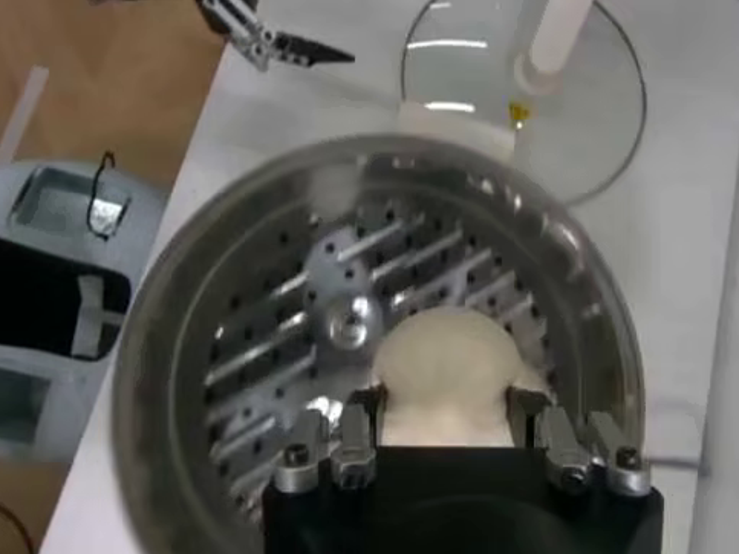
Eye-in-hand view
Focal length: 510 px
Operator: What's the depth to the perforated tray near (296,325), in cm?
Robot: Roughly 35.4 cm.
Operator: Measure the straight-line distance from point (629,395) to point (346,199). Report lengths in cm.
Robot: Roughly 22.6 cm.
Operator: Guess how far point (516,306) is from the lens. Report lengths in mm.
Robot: Roughly 362 mm.
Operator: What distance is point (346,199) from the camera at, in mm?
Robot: Roughly 367 mm.
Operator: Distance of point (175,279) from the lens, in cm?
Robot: Roughly 30.9 cm.
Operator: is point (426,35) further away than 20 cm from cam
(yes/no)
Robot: Yes.
